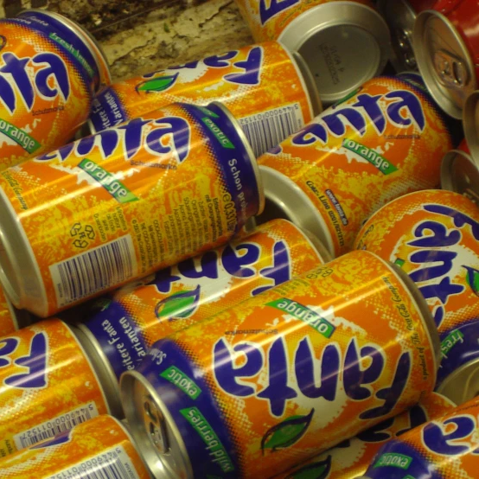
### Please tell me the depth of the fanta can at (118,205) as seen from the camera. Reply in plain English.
Maybe 44.7 centimeters.

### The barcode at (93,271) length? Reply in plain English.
around 3.5 centimeters

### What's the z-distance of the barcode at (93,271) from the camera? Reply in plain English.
It's about 45.4 centimeters away.

